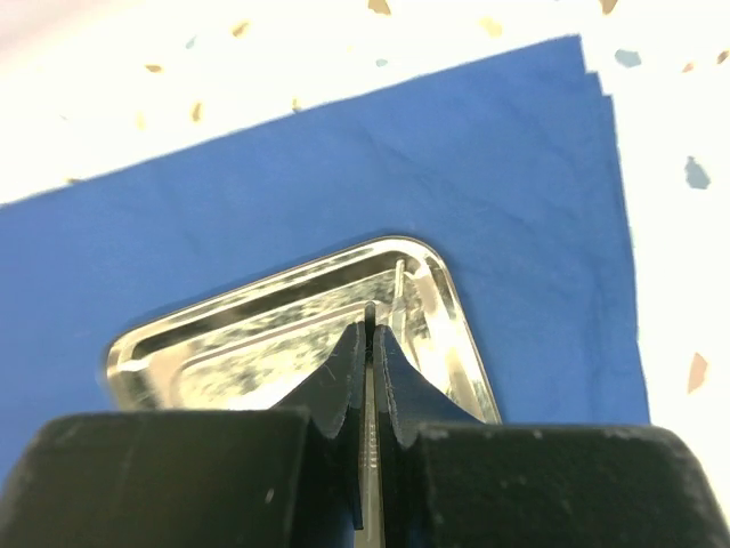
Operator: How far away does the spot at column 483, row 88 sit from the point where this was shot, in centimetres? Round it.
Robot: 26 centimetres
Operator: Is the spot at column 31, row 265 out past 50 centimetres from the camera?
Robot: no
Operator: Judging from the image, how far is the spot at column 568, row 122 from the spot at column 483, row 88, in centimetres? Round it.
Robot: 5 centimetres
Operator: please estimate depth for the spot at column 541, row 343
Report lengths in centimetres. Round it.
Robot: 28 centimetres
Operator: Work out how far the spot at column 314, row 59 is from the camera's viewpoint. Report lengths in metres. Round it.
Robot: 0.27 metres
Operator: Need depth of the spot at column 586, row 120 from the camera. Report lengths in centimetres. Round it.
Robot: 25 centimetres
